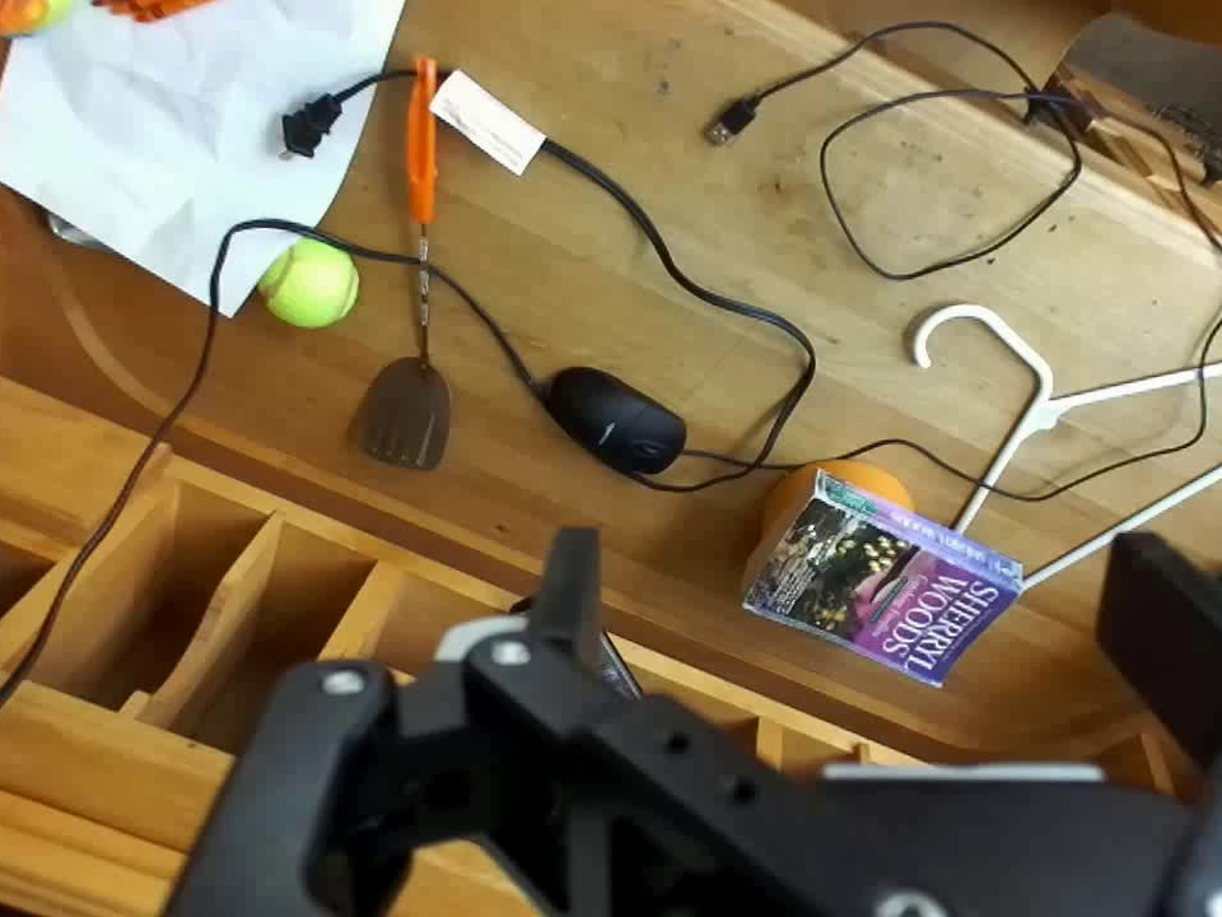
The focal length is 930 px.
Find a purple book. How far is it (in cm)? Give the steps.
Pixel: (870, 577)
Edges: (769, 533), (982, 631)
Size in pixels = sqrt((982 - 769)^2 + (631 - 533)^2) = 234 px
Physical size ≈ 17.5 cm
Distance from the camera = focal length * physical size / size in pixels = 930 * 17.5 / 234 = 69.6 cm
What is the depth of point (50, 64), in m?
0.597
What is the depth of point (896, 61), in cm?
55.1
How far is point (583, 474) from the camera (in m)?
0.742
